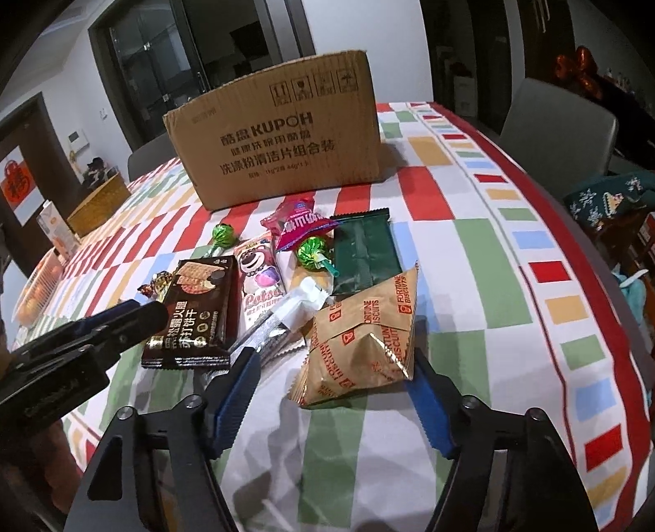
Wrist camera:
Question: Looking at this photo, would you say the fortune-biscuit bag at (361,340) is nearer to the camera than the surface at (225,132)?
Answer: Yes.

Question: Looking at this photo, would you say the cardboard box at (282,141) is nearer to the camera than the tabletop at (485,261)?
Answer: No.

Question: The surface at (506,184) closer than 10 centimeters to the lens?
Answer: No.

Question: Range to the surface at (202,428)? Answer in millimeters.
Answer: 63

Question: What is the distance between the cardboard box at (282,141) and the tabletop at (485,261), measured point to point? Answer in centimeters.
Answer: 22.2

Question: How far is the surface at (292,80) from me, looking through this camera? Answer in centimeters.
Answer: 19.2

